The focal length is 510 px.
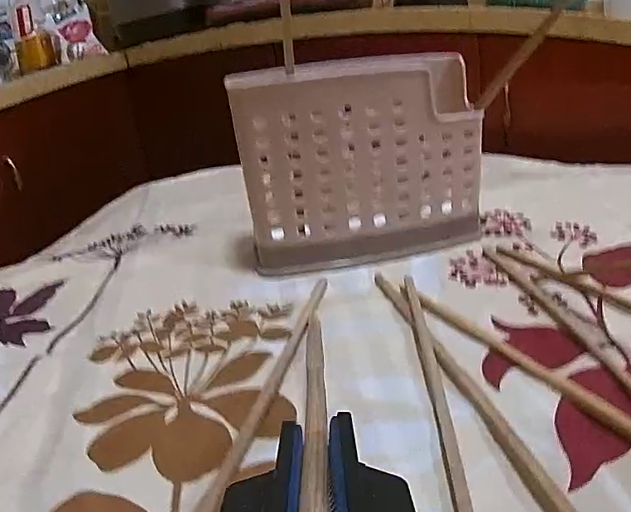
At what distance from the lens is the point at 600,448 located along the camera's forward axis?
20.2 cm

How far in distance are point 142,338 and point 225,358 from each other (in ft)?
0.23

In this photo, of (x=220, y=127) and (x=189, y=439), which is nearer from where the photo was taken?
(x=189, y=439)

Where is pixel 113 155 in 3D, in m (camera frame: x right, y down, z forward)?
(-0.423, -0.221, 1.002)

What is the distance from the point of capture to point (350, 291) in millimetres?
353

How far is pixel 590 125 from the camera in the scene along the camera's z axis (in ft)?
2.30

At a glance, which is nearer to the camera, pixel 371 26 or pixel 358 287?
pixel 358 287

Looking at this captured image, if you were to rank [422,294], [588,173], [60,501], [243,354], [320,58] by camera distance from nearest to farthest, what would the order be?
[60,501], [243,354], [422,294], [588,173], [320,58]

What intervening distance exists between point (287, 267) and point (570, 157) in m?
0.59

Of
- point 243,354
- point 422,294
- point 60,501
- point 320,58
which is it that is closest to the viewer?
point 60,501

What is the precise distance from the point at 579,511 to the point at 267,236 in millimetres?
275

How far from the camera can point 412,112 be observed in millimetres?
342

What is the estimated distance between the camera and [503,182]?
0.53 meters

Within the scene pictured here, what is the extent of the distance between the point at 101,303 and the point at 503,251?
319 mm

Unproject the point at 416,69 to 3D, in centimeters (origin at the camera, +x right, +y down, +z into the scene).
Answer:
(6.8, -13.0, 32.8)

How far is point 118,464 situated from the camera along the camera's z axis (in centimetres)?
22.7

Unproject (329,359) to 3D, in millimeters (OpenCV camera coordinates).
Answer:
(8, 60, 290)

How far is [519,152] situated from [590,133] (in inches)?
4.94

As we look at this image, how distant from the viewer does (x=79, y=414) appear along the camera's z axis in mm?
262

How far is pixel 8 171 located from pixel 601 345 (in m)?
0.88

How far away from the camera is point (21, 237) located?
79.0cm

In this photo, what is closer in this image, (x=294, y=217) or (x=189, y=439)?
(x=189, y=439)

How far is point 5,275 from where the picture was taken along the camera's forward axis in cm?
45.8
